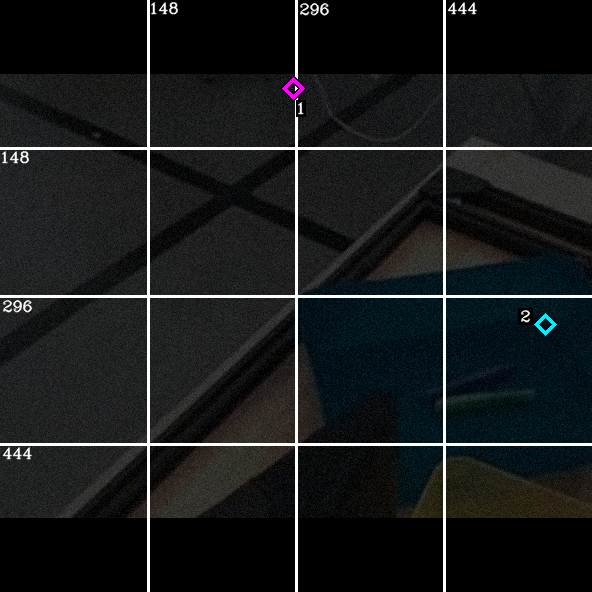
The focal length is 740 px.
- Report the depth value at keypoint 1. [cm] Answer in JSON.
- {"estimate_cm": 285}
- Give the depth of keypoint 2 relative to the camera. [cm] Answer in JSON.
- {"estimate_cm": 66}
